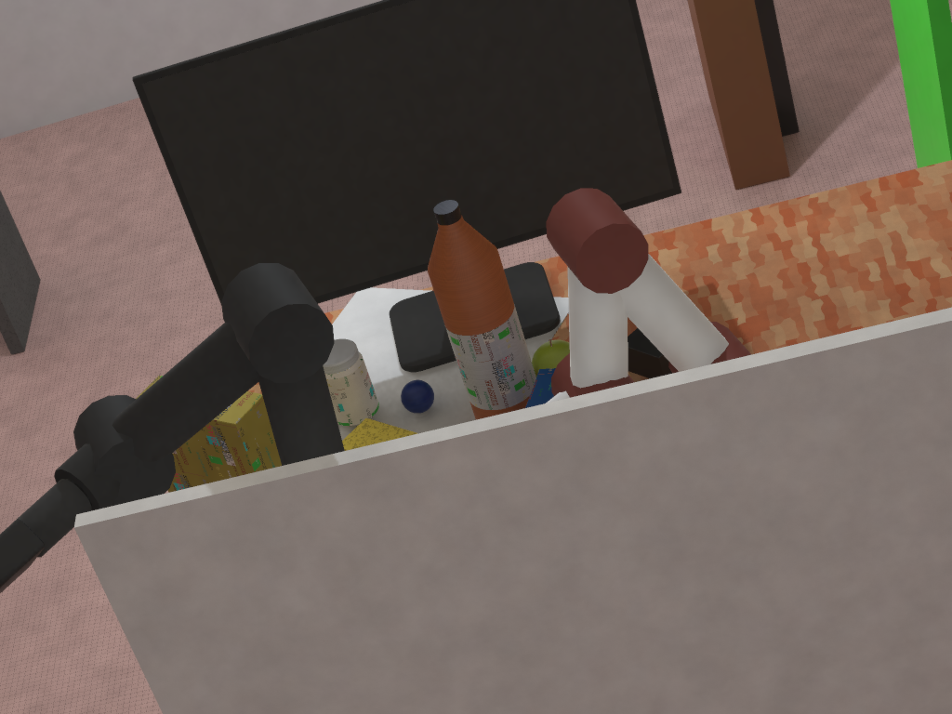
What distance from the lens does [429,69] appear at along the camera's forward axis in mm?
2698

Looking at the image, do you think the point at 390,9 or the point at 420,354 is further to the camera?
the point at 420,354

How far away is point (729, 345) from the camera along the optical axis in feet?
7.67

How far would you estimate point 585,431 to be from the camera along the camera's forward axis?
2041 mm

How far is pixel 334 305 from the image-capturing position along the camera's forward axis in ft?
15.45

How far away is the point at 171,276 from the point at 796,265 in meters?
2.44

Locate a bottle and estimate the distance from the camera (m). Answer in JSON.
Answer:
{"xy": [479, 316], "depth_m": 2.585}

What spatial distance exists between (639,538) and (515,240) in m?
0.81

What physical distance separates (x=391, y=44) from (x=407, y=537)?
0.80 metres

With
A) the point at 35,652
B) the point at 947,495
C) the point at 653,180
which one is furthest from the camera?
the point at 35,652

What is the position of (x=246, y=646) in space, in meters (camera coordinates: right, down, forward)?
(-0.229, 0.290, 2.175)

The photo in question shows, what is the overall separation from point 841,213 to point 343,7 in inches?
119.77

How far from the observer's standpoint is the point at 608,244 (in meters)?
2.19

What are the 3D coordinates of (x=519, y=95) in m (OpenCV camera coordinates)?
(0.054, -0.330, 2.736)

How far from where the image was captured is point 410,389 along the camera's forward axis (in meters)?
2.75

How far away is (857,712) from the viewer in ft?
7.43

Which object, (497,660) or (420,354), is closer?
(497,660)

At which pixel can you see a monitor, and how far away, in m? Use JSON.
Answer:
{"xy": [407, 136], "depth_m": 2.744}

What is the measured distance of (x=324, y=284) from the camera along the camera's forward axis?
2844 millimetres
